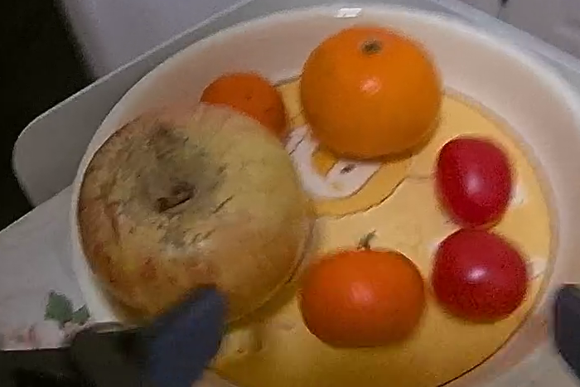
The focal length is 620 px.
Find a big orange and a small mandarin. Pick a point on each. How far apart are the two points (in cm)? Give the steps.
Big orange: pixel (371, 89), depth ≈ 23.2 cm
Small mandarin: pixel (363, 297), depth ≈ 18.0 cm
Gap across the image ≈ 6.6 cm
Depth gap = 23.2 - 18.0 = 5.2 cm
Distance = √(gap across the image² + depth gap²) = √(6.6² + 5.2²) = 8.4 cm
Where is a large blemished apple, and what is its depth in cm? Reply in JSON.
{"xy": [192, 209], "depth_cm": 16.6}
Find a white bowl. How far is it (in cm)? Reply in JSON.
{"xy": [573, 167], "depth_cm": 23.1}
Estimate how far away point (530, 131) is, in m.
0.25
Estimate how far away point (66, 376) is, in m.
0.08
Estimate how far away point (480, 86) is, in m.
0.27
